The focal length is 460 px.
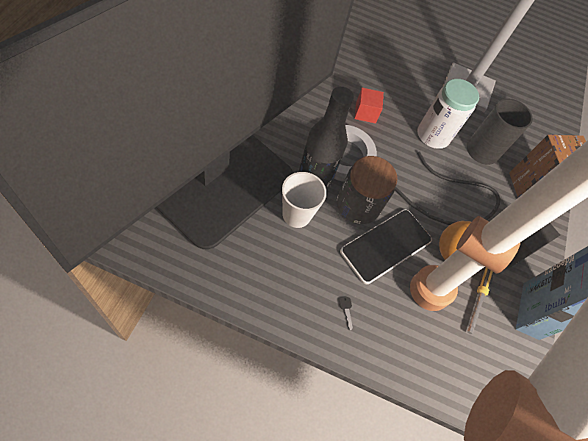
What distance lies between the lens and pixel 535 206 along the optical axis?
46.4 cm

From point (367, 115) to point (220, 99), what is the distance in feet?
1.218

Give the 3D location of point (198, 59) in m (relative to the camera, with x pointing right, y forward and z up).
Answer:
(-0.106, 0.508, 0.178)

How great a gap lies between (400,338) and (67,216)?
49.6cm

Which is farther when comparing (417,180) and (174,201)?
(417,180)

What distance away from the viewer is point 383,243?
769 mm

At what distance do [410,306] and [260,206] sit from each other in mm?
292

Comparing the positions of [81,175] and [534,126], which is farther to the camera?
[534,126]

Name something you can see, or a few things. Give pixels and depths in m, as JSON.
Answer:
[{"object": "mug", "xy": [499, 131], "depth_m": 0.815}, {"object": "jar", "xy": [367, 189], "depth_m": 0.703}, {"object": "key", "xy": [346, 307], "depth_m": 0.713}]

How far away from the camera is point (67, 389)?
1.154 m

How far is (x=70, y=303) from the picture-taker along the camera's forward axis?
1.252 meters

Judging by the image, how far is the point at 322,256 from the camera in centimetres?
75.1

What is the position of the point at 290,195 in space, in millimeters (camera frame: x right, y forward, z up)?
(-5, 763, 41)

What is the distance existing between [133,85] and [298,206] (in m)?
0.383

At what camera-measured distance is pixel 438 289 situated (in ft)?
2.268

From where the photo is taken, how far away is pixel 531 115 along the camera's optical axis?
32.04 inches

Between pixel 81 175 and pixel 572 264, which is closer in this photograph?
pixel 81 175

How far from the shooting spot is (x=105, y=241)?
622mm
